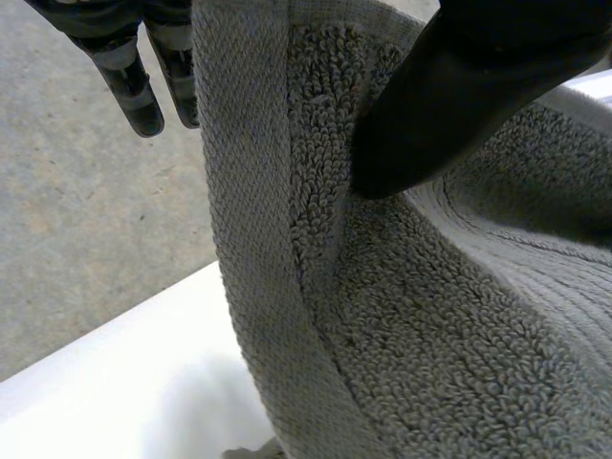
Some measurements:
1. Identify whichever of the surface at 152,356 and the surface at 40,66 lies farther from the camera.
The surface at 40,66
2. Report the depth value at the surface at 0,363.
42.7 cm
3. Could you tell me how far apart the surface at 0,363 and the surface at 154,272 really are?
19.2 cm
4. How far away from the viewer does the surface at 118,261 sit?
48.4 cm
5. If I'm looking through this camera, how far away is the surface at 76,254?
46.0 cm
